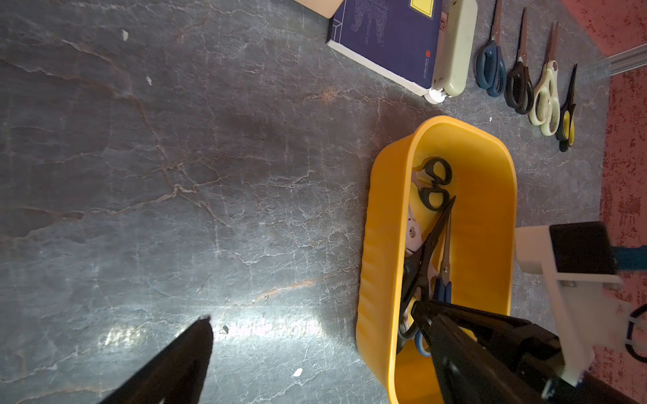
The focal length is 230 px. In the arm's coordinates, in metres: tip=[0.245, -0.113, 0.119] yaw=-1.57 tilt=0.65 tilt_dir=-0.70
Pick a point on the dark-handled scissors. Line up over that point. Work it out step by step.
Dark-handled scissors: at (490, 65)
Spot straight below the gripper: (263, 264)
Error right in the picture: about 0.322 m
Error up in the picture: about 0.236 m
Picture right, in the arm's axes = (cos(yaw), sin(yaw)) = (cos(-1.57), sin(-1.57)) = (0.001, -1.000)
Picture up, in the arm's axes = (-sin(yaw), cos(yaw)) = (1.000, 0.001)
Move = error right * picture right + error up * picture up = 0.322 * (0.001, -1.000) + 0.236 * (1.000, 0.001) = (0.236, -0.322) m
Goal = tip + move = (0.245, -0.113) + (0.236, -0.322) = (0.481, -0.435) m
Distance to move = sqrt(0.236^2 + (-0.322)^2) = 0.399 m
Lined up before the move (within 0.02 m)? 0.399 >= 0.02, so no
